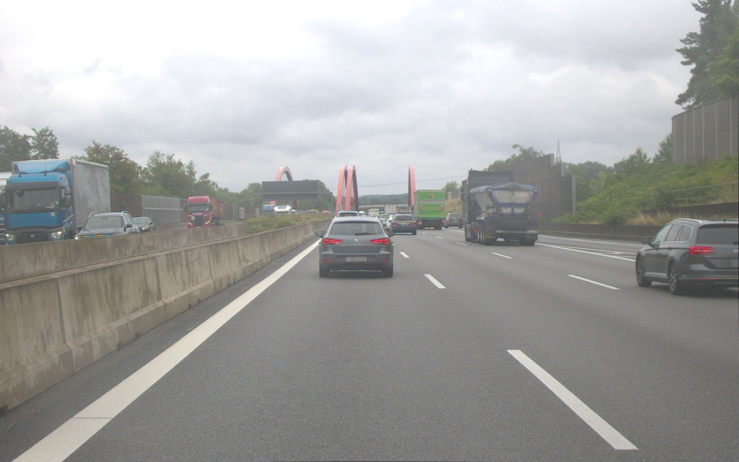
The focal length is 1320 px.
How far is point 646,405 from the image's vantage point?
10.4m

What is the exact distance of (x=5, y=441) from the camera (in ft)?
27.8

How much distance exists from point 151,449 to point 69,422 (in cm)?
112

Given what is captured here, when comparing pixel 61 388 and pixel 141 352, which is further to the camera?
pixel 141 352

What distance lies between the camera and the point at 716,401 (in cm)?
1061

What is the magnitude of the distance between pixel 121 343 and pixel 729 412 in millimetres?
6538

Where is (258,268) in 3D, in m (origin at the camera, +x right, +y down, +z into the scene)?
(-2.56, 0.97, 31.00)

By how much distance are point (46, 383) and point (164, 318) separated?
616 centimetres

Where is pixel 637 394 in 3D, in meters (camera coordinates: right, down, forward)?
(2.28, 1.41, 11.11)

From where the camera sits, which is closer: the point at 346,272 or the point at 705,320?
the point at 705,320

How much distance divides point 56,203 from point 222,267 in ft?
105

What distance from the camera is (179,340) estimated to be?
15073 millimetres

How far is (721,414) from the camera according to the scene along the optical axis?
10032 millimetres

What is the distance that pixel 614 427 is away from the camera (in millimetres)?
9309

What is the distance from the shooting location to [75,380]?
11.6 metres

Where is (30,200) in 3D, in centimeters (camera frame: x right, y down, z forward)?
(-1399, -107, 5481)

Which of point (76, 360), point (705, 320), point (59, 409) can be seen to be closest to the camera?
point (59, 409)

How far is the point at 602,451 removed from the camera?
8.43 meters

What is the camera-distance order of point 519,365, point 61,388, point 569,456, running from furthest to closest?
point 519,365
point 61,388
point 569,456

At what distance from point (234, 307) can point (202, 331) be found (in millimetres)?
3862

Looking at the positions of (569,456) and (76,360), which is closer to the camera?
(569,456)

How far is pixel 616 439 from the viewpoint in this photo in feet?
29.2

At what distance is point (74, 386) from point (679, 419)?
500 centimetres
